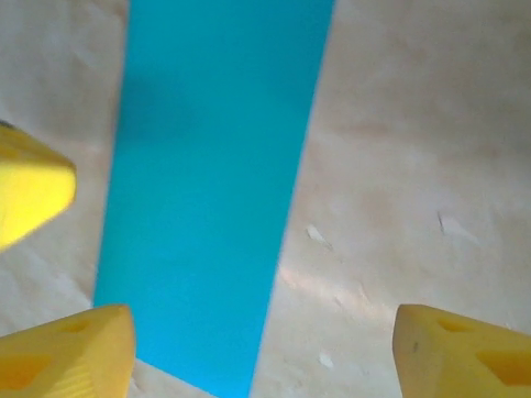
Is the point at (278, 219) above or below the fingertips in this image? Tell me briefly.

The point at (278, 219) appears above the fingertips in the image.

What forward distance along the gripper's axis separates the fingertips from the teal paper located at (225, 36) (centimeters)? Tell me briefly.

12.1 cm along the approach axis.

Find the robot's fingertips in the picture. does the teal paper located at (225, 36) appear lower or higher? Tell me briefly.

The teal paper located at (225, 36) is higher in the picture.

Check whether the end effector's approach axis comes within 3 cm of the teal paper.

No

